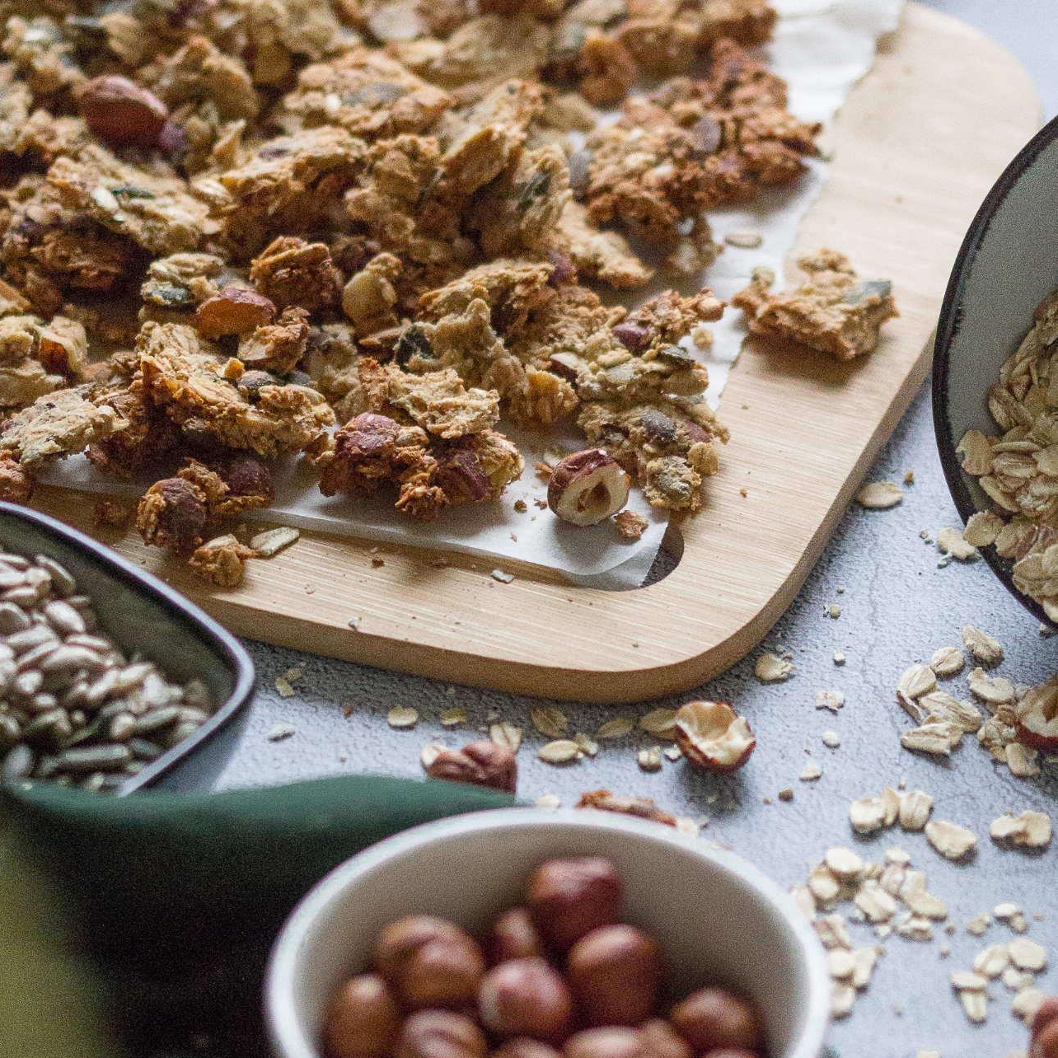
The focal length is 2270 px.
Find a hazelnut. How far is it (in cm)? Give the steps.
Pixel: (428, 961)
Edges: (379, 936), (478, 985)
Apparent size = sqrt((478 - 379)^2 + (985 - 936)^2) = 110 px
Actual size: about 1.8 cm
Depth = focal length * actual size / apparent size = 2270 * 1.8 / 110 = 37.1 cm
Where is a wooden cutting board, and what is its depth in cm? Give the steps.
Pixel: (770, 423)
Edges: (407, 671), (1033, 127)
Apparent size = sqrt((1033 - 407)^2 + (671 - 127)^2) = 829 px
Actual size: about 19.7 cm
Depth = focal length * actual size / apparent size = 2270 * 19.7 / 829 = 53.9 cm
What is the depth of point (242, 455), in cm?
53.9
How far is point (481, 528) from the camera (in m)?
0.530
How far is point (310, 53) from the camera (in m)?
0.653
